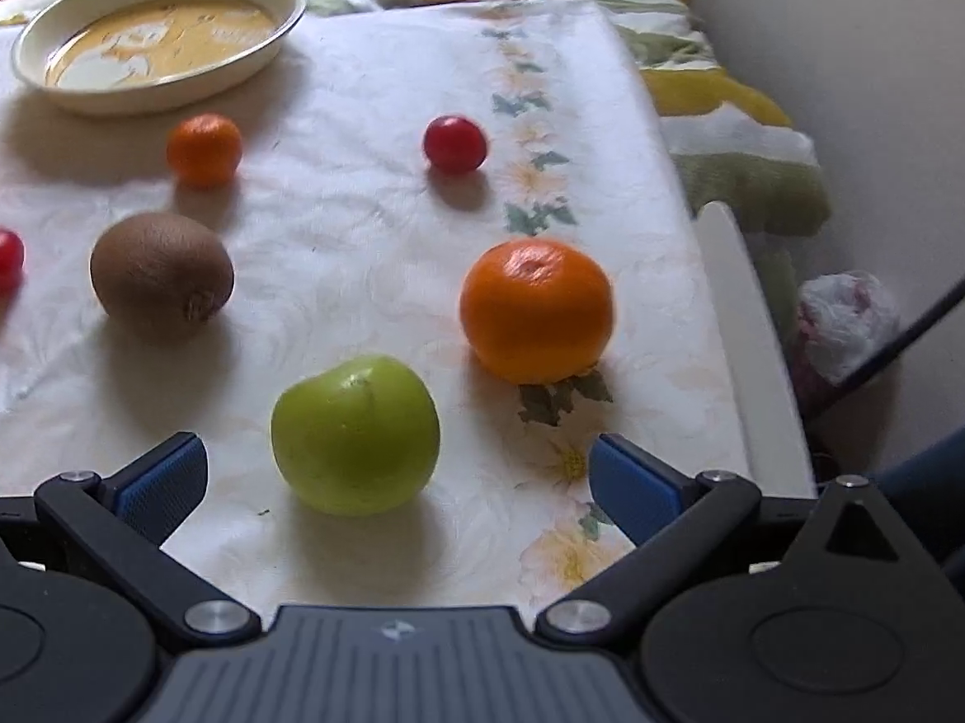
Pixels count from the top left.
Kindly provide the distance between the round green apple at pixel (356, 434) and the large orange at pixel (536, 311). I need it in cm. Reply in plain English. The Euclidean distance from the round green apple at pixel (356, 434) to the large orange at pixel (536, 311) measures 7.7 centimetres.
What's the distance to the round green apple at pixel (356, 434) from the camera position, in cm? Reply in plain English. Measured from the camera, the round green apple at pixel (356, 434) is 16.7 centimetres away.
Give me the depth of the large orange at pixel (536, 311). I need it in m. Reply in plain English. From the lens, the large orange at pixel (536, 311) is about 0.204 metres away.
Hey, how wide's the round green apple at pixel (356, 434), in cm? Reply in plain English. The width of the round green apple at pixel (356, 434) is 5.0 centimetres.
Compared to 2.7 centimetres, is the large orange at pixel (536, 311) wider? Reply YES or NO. YES.
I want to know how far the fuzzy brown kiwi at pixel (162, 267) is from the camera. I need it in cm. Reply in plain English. The fuzzy brown kiwi at pixel (162, 267) is at a depth of 20.6 centimetres.
